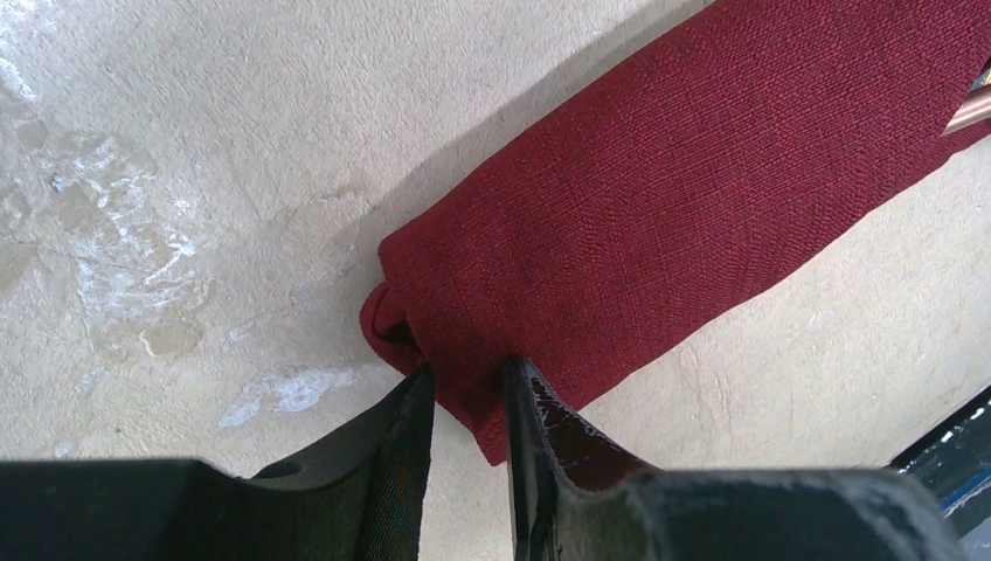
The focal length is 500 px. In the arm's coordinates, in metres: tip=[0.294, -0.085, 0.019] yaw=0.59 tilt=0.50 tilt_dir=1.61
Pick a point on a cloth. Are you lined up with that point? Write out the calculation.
Cloth: pixel (669, 193)
Spot straight below the gripper: (476, 370)
Offset right in the picture: about 0.049 m
Offset up in the picture: about 0.053 m
Picture right, in the arm's axes = (cos(yaw), sin(yaw)) = (cos(0.59), sin(0.59)) = (0.831, 0.556)
Picture up, in the arm's axes = (-sin(yaw), cos(yaw)) = (-0.556, 0.831)
Move = offset right * picture right + offset up * picture up = 0.049 * (0.831, 0.556) + 0.053 * (-0.556, 0.831) = (0.011, 0.071) m
New position = tip + move = (0.294, -0.085) + (0.011, 0.071) = (0.305, -0.014) m
Distance to move = sqrt(0.011^2 + 0.071^2) = 0.072 m
Lined up (within 0.02 m)? 0.072 >= 0.02, so no
